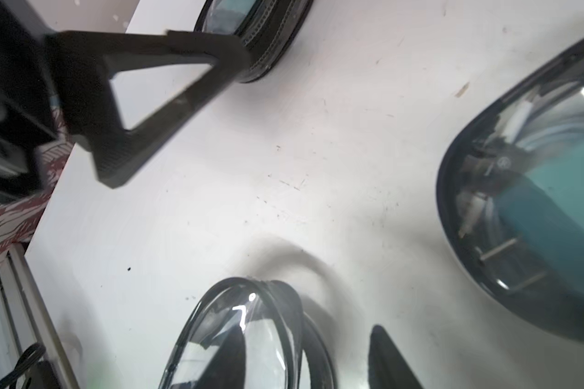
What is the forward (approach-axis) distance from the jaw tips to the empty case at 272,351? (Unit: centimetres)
2.5 cm.
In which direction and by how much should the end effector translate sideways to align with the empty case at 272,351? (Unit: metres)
Left: 0.015 m.
